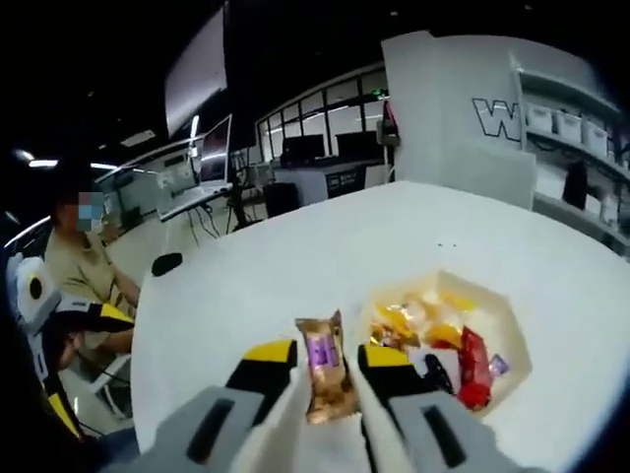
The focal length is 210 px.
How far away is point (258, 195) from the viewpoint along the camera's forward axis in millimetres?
4451

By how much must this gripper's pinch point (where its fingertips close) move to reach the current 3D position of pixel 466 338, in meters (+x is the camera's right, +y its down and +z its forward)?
(0.136, 0.041, 0.034)

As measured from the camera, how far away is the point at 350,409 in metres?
0.098

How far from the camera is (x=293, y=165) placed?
255.9 centimetres

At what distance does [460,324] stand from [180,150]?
21.485 feet

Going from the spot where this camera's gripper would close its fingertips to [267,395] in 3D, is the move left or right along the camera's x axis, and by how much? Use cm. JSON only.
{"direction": "left", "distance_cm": 3.1}

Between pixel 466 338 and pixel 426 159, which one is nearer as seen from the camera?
pixel 466 338

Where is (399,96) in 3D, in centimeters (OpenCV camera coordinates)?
(89.0, -180.1, 186.9)

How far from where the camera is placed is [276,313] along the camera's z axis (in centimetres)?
27.4

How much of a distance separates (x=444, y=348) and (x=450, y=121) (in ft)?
8.074

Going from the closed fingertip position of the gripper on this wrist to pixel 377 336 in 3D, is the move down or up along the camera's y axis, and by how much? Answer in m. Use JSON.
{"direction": "down", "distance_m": 0.042}

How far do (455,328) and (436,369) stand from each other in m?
0.067

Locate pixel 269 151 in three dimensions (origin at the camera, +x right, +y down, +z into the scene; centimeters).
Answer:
(-148.7, -253.9, 495.1)

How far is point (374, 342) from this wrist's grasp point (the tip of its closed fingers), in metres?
0.093

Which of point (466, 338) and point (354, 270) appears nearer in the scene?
point (466, 338)

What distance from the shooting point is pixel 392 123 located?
201.2cm

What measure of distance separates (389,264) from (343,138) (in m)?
3.411

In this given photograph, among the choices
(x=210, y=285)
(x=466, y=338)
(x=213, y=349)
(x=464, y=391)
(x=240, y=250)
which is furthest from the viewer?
(x=240, y=250)

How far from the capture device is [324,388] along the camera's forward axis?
10.1 centimetres

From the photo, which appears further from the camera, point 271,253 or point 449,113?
point 449,113

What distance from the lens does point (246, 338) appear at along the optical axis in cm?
23.5

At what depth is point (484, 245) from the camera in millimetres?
362

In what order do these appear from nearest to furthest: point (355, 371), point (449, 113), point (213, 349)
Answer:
point (355, 371)
point (213, 349)
point (449, 113)

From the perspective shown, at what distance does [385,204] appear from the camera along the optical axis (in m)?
0.661

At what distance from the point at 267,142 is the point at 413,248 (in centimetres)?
556.1

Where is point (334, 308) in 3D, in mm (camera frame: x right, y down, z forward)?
(13, 86, 273)

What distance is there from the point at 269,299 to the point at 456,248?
1.229ft
